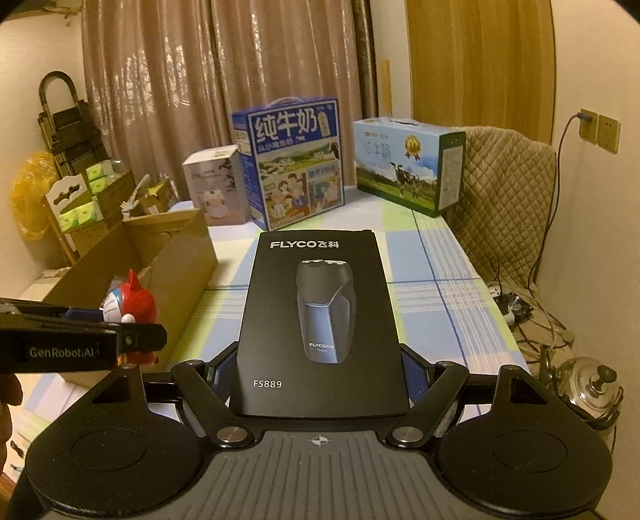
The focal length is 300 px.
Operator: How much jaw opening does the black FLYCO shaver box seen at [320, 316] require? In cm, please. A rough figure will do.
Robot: 7 centimetres
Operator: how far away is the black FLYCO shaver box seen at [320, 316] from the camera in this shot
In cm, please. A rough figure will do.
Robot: 13 centimetres
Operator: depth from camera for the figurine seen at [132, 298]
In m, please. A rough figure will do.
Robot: 0.18 metres
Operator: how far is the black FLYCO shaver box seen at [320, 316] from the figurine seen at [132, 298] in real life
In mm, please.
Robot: 141 millimetres
